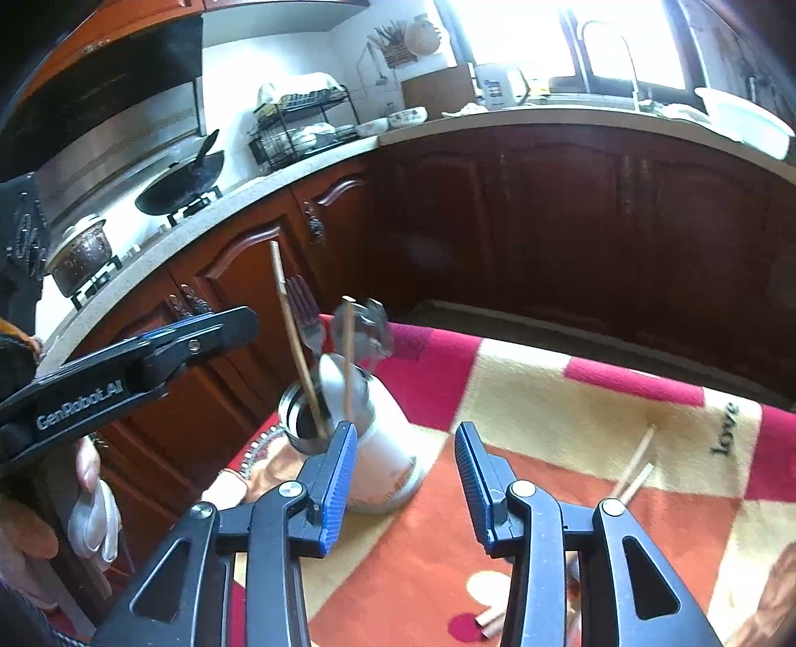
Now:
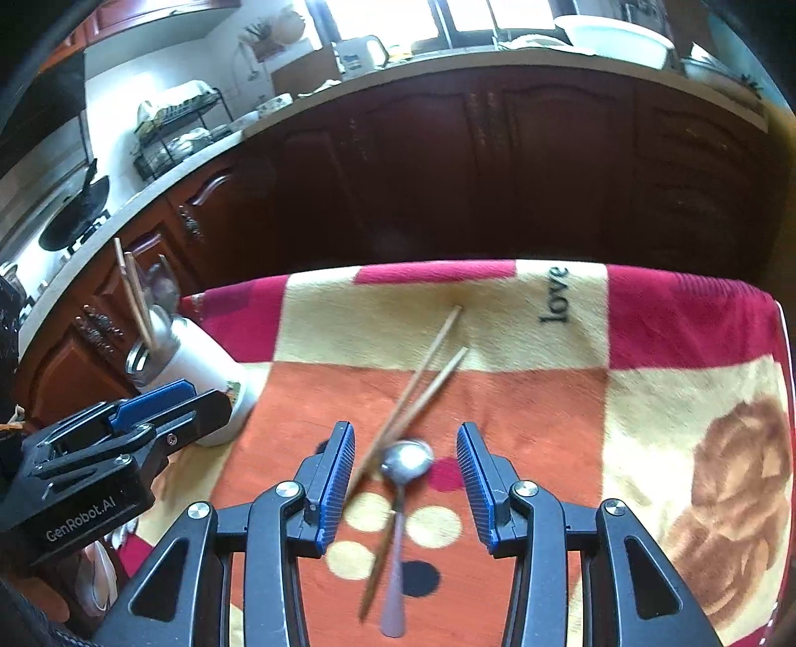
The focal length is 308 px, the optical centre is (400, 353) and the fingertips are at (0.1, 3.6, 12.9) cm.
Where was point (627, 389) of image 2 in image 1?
[748, 516]
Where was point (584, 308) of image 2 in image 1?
[741, 445]
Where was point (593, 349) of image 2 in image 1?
[737, 481]
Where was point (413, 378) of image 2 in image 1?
[611, 488]
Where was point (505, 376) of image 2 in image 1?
[676, 496]
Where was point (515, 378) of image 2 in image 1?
[682, 499]
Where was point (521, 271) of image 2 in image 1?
[708, 403]
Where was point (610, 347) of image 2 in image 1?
[748, 481]
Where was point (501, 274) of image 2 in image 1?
[694, 402]
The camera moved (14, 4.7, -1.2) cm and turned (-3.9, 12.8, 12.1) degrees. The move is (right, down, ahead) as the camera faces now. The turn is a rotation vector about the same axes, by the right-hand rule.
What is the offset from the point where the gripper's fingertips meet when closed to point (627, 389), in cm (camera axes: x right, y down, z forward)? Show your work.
Match in image 1: (748, 516)
Lens distortion: too large to triangulate
Depth ≈ 19.6 cm
Right of the camera ≈ 18.1 cm
Down from the camera ≈ 2.9 cm
Offset = (right, down, depth) - fingertips = (18.1, 2.9, 19.6) - (0.1, 3.6, 12.9) = (18.0, -0.7, 6.7) cm
Between the fingers? no
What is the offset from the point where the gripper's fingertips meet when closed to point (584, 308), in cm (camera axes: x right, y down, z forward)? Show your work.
Match in image 1: (741, 445)
Lens distortion: too large to triangulate
Depth ≈ 22.3 cm
Right of the camera ≈ 15.4 cm
Down from the camera ≈ -3.8 cm
Offset = (right, down, depth) - fingertips = (15.4, -3.8, 22.3) - (0.1, 3.6, 12.9) = (15.3, -7.4, 9.4) cm
Between the fingers? no
